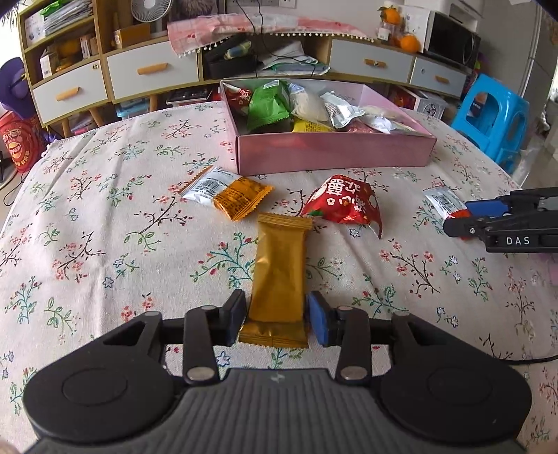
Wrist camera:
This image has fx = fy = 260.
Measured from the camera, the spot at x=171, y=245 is 0.190 m away.
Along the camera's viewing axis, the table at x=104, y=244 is 0.185 m out.
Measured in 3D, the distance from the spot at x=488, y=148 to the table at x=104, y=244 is 1.442 m.
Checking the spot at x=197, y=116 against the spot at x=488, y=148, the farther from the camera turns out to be the spot at x=488, y=148.
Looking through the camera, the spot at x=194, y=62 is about 0.789 m away.
